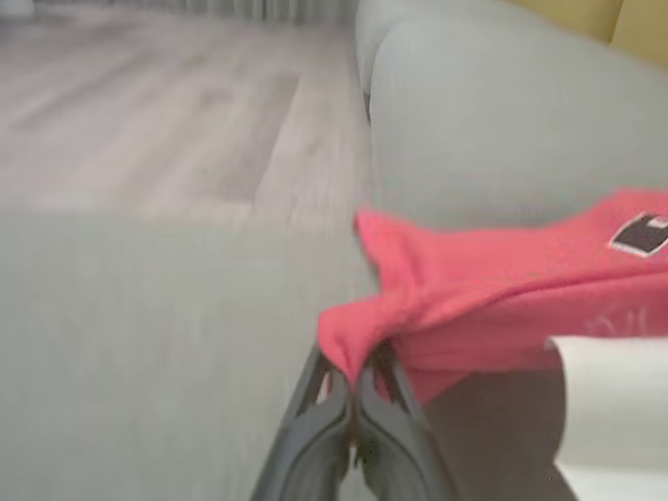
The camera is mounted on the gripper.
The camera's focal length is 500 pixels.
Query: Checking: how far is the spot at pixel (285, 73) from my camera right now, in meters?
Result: 2.110 meters
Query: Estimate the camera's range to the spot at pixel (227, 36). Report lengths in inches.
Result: 106.7 inches
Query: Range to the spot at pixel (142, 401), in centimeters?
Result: 15.9 centimeters
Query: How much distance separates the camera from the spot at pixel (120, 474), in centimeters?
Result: 13.5 centimeters
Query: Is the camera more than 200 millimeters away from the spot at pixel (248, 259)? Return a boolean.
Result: True
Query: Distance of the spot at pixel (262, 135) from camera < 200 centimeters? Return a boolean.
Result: True
